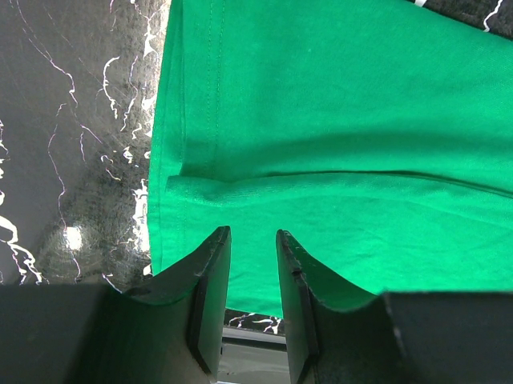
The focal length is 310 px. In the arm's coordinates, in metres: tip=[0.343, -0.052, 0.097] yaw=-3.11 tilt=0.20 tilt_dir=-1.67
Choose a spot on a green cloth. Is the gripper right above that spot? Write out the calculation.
Green cloth: pixel (346, 124)
Spot straight below the gripper: (252, 152)
Gap right in the image ≈ 0.060 m
Gap up in the image ≈ 0.021 m
Image right, in the arm's axes = (cos(yaw), sin(yaw)) = (cos(-3.11), sin(-3.11)) = (-1.000, -0.032)
Image up, in the arm's axes = (-sin(yaw), cos(yaw)) = (0.032, -1.000)
Move = gap right · image right + gap up · image up = 0.060 · (-1.000, -0.032) + 0.021 · (0.032, -1.000) = (-0.059, -0.023) m
Goal = tip + move = (0.343, -0.052) + (-0.059, -0.023) = (0.284, -0.075) m
Distance to move = √((-0.059)² + (-0.023)²) = 0.063 m
Lined up (within 0.02 m)? 0.063 ≥ 0.02, so no
